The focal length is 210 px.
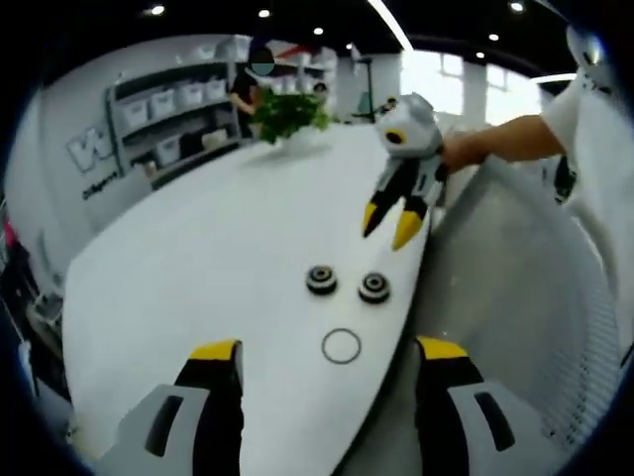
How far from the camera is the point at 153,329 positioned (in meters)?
0.235

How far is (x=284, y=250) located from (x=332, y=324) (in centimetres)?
16.8

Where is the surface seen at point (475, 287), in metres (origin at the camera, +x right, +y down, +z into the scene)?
(0.177, 0.050, 0.193)

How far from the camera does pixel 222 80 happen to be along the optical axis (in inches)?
63.91

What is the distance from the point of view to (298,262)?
0.338m

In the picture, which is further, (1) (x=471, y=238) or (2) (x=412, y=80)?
(2) (x=412, y=80)

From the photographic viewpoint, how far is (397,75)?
3424mm

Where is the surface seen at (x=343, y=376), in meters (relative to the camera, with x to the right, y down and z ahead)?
(0.022, 0.140, 0.191)

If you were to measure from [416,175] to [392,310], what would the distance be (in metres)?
0.197

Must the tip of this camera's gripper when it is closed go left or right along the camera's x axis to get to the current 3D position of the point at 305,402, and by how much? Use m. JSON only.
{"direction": "left", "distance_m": 0.021}

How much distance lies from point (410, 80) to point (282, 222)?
16.538 ft

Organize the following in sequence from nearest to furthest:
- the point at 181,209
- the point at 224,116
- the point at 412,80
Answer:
the point at 181,209 → the point at 224,116 → the point at 412,80

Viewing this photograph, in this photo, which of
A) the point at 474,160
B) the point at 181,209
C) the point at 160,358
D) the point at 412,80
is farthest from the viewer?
the point at 412,80

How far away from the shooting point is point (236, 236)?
1.356ft

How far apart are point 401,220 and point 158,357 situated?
0.386 metres

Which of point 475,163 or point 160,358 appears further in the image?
point 475,163

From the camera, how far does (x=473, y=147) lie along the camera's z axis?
24.5cm

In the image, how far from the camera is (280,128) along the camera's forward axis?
0.781m

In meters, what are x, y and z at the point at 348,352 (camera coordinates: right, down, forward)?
(0.028, 0.122, 0.212)

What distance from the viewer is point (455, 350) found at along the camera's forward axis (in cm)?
8.3

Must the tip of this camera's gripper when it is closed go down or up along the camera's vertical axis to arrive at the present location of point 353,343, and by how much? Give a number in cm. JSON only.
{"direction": "down", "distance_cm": 5.6}

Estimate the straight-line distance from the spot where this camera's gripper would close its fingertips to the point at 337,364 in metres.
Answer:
0.114

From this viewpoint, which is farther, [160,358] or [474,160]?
[474,160]

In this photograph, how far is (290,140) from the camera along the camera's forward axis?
831mm

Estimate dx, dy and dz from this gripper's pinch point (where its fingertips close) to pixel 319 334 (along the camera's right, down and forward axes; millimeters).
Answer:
(-7, 49, 118)

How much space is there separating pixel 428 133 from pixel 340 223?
24.5 cm

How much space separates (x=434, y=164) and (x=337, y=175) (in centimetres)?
43.0
